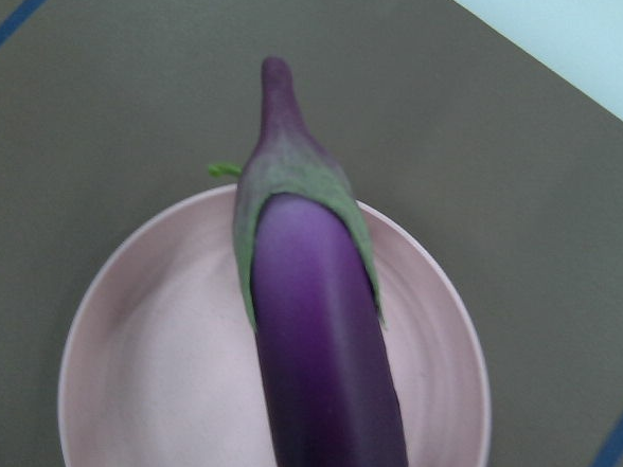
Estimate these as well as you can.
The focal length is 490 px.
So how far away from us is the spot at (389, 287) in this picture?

25 cm.

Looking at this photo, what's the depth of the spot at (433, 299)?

24 cm.

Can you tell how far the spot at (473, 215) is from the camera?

26 cm.

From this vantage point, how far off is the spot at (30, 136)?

28 cm.

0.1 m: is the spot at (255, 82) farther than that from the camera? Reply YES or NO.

YES.

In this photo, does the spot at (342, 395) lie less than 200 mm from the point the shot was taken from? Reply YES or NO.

YES.

